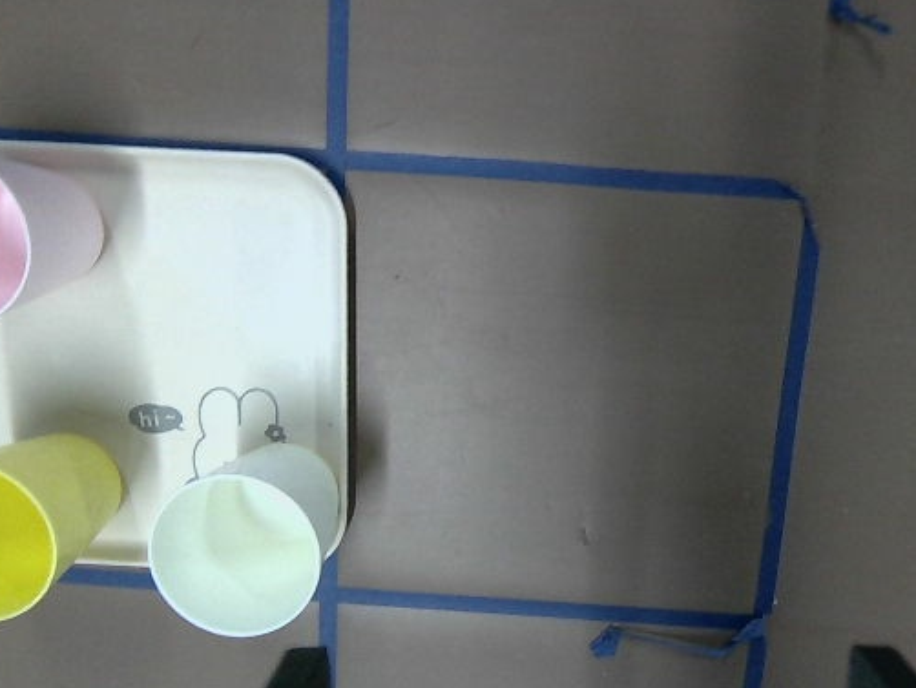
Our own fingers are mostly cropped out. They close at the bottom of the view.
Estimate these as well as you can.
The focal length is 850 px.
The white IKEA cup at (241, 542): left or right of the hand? left
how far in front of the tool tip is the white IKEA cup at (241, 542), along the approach 28 centimetres
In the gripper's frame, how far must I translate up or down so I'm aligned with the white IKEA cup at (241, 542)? down 7 centimetres
